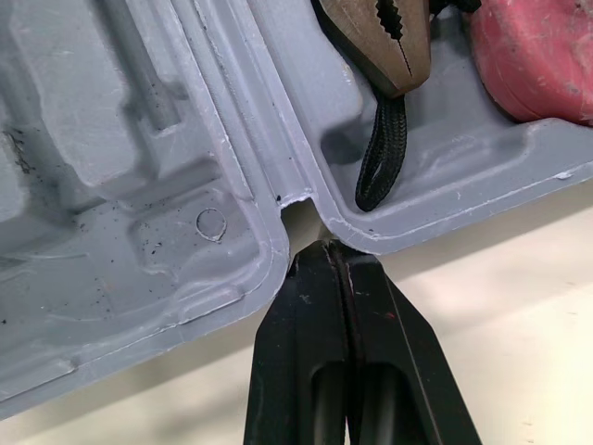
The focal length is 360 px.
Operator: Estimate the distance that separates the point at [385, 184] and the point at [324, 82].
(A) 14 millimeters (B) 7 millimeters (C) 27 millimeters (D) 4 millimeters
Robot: C
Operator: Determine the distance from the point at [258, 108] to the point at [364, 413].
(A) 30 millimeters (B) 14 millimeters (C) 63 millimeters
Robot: C
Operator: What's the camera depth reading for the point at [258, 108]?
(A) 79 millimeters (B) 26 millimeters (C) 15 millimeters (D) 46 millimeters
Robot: A
